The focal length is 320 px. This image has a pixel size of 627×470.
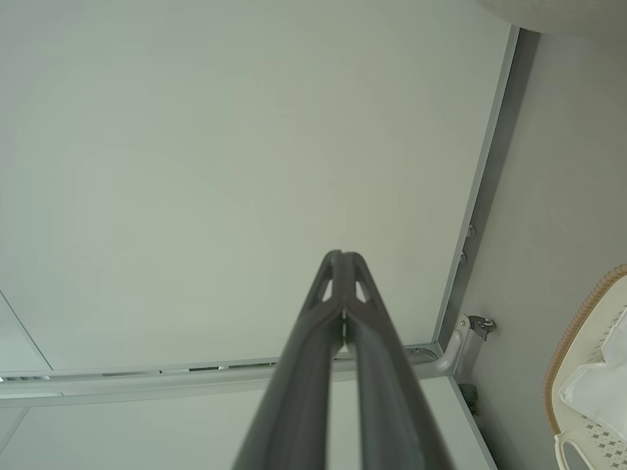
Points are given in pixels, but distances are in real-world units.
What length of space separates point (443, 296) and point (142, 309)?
2.721ft

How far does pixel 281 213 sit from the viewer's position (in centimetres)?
75.4

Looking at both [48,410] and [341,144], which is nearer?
[341,144]

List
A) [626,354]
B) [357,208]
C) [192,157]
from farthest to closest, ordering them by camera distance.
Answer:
[357,208] > [192,157] > [626,354]

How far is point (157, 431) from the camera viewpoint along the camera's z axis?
30.76 inches

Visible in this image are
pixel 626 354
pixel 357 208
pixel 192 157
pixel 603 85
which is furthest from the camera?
pixel 357 208

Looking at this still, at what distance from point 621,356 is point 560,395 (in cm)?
9.6

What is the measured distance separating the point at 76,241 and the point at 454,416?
3.285ft

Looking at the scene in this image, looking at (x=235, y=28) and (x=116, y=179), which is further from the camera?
(x=116, y=179)

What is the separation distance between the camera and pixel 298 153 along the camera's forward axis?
27.08 inches

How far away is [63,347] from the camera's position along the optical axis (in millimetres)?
914

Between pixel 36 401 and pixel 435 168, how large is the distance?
1.163 m

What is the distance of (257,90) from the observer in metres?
0.625

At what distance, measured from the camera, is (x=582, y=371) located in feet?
1.334

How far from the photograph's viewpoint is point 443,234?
0.805 metres

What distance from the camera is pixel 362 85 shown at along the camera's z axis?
0.624 meters

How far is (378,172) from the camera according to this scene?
71.5cm

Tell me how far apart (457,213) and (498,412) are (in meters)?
0.525

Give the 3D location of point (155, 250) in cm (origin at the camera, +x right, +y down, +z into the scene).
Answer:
(-37.0, 3.8, 77.3)

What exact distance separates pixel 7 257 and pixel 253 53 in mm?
721

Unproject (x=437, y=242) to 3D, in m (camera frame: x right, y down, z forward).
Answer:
(0.323, 0.020, 0.818)

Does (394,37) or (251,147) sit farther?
(251,147)

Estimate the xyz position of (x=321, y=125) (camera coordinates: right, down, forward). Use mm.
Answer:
(18, -227, 662)
